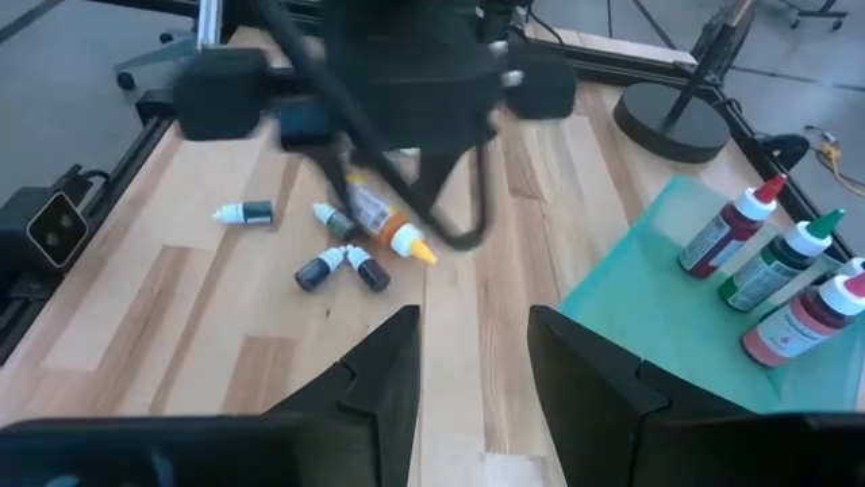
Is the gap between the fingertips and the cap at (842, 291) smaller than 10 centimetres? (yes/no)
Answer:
No.
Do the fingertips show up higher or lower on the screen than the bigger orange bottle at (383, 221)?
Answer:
Lower.
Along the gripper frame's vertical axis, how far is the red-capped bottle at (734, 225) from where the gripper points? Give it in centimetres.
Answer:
6.2 down
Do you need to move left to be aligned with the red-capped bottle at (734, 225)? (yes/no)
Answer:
No.
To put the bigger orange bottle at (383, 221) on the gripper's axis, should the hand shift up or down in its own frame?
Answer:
down
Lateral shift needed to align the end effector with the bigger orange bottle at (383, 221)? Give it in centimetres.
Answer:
5.5 left
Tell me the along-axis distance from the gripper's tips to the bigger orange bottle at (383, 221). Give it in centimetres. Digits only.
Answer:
26.4
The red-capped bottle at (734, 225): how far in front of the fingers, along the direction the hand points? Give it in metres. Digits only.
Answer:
0.271
